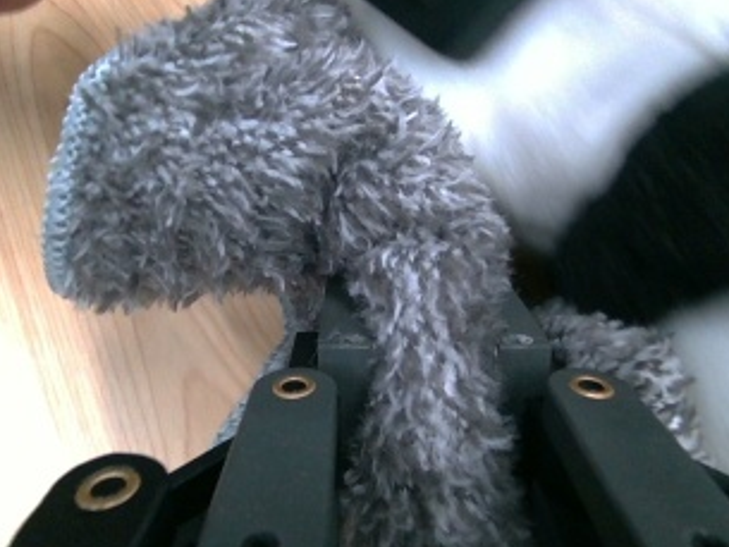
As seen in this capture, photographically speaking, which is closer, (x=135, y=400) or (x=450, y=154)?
(x=450, y=154)

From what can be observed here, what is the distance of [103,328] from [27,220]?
46mm

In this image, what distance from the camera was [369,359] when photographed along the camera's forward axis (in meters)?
0.078

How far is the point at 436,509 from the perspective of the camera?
0.069 metres

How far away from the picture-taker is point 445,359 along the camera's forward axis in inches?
2.96

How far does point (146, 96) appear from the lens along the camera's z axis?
0.091m

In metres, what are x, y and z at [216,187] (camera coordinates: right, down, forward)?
(-0.026, -0.015, 0.090)

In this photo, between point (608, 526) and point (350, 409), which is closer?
point (608, 526)

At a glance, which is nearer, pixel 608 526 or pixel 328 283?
pixel 608 526

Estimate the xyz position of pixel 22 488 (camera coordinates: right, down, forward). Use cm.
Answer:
(-8.5, 5.4, 12.9)

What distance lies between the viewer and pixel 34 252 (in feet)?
0.511

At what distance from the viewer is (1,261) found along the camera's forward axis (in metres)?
0.154

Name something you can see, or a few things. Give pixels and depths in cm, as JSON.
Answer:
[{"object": "grey fuzzy cloth", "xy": [259, 192], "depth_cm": 9.1}]

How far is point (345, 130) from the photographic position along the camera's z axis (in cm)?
8.8

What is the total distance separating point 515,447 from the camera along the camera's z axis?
75mm

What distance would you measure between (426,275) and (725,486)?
0.150 ft

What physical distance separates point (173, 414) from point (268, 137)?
0.276 feet

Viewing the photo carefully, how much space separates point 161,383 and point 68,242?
5.8cm
